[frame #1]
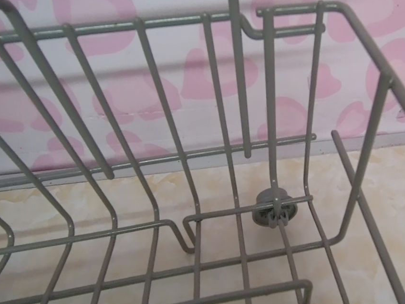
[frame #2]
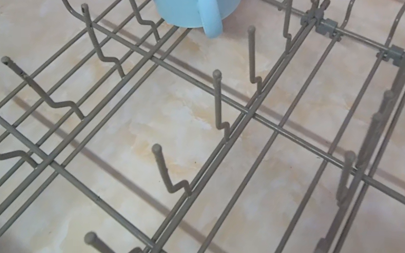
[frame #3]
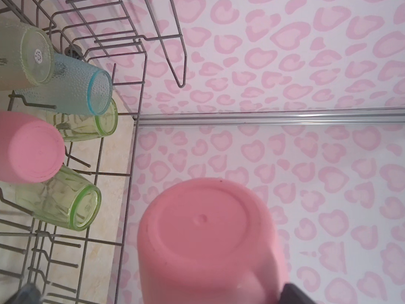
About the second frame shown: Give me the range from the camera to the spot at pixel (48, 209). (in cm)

29cm

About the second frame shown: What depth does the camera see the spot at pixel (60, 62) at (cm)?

35cm

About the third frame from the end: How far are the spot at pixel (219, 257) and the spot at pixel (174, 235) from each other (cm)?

4cm

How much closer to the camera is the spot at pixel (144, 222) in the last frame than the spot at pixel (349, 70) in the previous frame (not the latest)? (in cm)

20cm

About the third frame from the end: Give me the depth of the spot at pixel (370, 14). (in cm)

25cm

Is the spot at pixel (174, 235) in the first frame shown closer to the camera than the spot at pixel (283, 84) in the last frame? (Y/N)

Y

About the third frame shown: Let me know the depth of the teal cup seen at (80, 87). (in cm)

29cm

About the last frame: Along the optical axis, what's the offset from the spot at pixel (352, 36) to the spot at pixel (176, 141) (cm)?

29cm

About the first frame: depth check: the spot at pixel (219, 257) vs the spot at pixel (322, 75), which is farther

The spot at pixel (322, 75)

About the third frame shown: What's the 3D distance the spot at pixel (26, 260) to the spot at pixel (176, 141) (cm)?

59cm

